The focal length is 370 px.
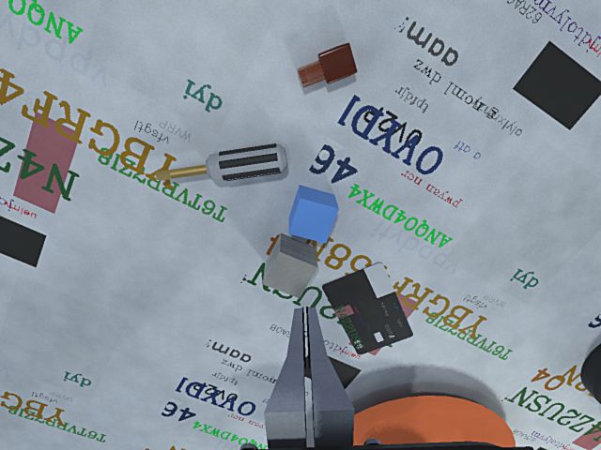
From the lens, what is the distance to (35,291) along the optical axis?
11.84 inches

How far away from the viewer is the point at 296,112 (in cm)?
24.5

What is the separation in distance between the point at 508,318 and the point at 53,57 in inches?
15.65

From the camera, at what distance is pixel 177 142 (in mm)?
252

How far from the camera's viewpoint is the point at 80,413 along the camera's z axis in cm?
36.3

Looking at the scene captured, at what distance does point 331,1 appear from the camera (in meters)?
0.218

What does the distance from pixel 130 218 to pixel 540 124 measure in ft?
0.989

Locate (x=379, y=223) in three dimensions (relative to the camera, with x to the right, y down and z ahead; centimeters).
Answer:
(6.1, -0.1, 28.2)

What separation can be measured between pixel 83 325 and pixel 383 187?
0.914 ft

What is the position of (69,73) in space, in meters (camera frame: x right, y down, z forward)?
(-0.147, -0.096, 0.232)

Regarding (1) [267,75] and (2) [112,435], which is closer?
(1) [267,75]

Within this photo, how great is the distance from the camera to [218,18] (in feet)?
0.725

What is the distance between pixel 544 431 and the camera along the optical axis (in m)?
0.390

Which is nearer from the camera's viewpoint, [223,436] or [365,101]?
[365,101]

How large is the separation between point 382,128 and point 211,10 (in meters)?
0.130

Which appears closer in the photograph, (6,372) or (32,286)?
(32,286)

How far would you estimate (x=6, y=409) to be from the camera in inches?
14.10
